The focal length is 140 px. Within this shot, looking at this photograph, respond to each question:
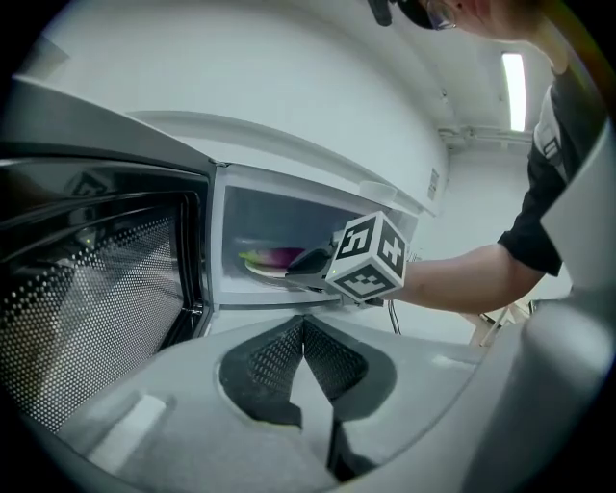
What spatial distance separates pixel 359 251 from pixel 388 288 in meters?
0.058

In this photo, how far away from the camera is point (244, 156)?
1.031 m

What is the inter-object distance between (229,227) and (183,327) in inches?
13.72

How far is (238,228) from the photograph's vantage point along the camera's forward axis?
456mm

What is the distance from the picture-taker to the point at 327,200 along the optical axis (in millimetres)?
239

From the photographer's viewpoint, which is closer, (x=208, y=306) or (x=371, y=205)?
(x=208, y=306)

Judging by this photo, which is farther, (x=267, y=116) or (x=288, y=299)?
(x=267, y=116)

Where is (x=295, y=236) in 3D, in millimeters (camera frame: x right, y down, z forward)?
(-35, -30, 528)

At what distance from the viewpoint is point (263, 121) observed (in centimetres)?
88.4

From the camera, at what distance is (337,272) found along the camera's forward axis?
6.15 inches

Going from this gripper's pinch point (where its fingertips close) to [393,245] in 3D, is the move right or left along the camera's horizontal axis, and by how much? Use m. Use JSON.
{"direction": "right", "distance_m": 0.088}

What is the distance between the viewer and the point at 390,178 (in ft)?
5.103

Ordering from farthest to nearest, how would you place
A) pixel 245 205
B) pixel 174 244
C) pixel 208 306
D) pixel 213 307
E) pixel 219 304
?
1. pixel 245 205
2. pixel 219 304
3. pixel 213 307
4. pixel 208 306
5. pixel 174 244

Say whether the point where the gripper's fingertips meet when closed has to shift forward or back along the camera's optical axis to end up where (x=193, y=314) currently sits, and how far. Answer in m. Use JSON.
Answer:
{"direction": "forward", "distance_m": 0.045}

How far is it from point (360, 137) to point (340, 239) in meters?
1.570

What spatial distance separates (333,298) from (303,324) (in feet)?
0.861

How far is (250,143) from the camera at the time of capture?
1.009 meters

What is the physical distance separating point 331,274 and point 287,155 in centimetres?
129.5

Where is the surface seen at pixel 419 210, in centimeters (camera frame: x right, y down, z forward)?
(202.3, -61.0, 217.0)

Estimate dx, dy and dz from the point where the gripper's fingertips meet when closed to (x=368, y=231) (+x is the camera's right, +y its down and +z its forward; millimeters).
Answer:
(60, -68, 41)

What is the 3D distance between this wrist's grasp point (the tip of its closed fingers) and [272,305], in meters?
0.217

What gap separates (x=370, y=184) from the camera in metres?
0.327

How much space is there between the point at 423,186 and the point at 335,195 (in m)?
2.666

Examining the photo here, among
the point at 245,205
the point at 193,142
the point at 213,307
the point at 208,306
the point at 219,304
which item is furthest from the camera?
the point at 193,142

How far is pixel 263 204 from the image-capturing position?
46.4 centimetres

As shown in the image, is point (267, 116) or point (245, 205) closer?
point (245, 205)

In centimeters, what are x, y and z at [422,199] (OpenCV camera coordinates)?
(196.5, -75.7, 201.2)
